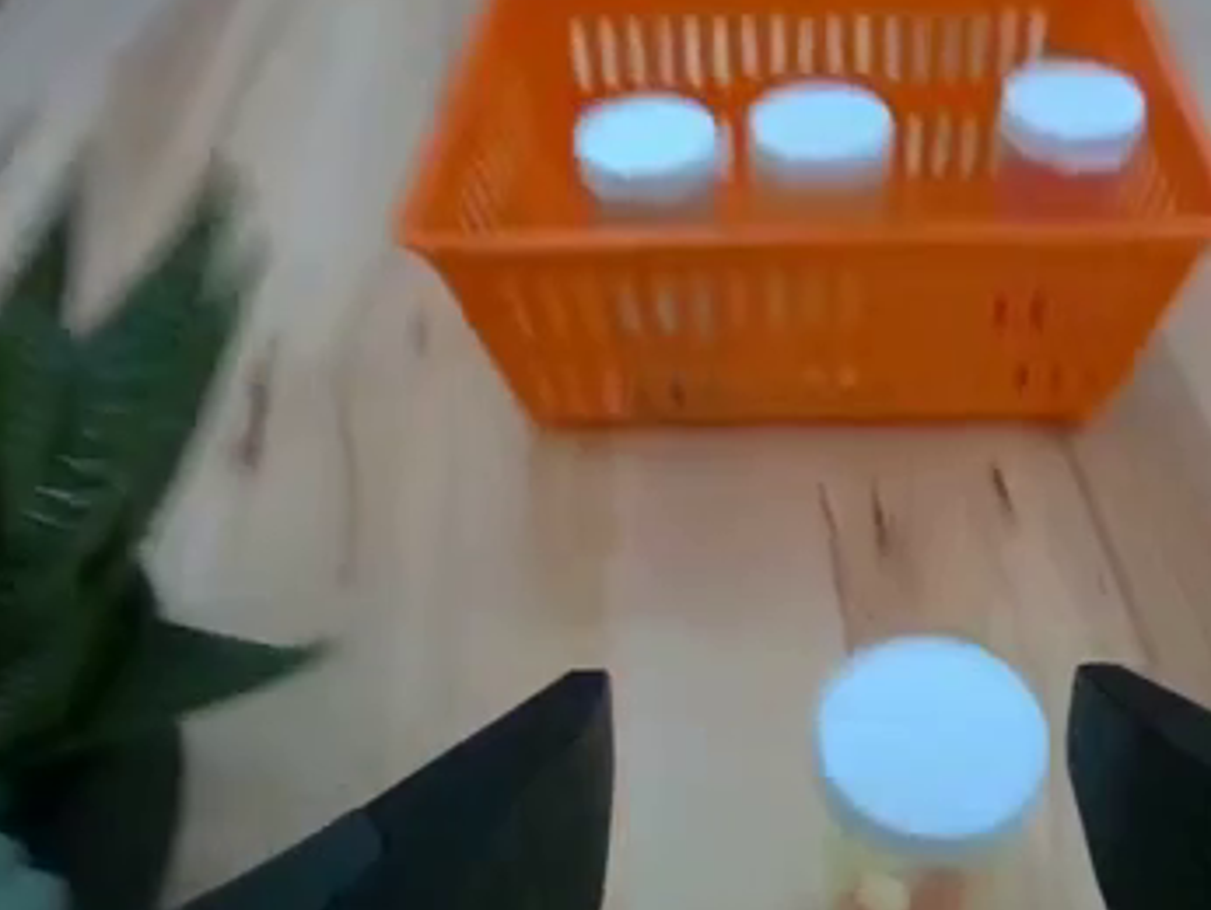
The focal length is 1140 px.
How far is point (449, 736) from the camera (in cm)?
20.1
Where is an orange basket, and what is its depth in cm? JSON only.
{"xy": [939, 313], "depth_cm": 21.5}
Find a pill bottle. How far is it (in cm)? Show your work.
Location: (932, 719)
Edge pixels: (834, 820), (1023, 820)
Span in pixels = 1023 − 834 = 189 px
Physical span ≈ 2.0 cm
Depth = focal length × physical span / span in pixels = 1140 × 2.0 / 189 = 12.1 cm
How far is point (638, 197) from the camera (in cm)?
20.6
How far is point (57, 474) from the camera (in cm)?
11.9
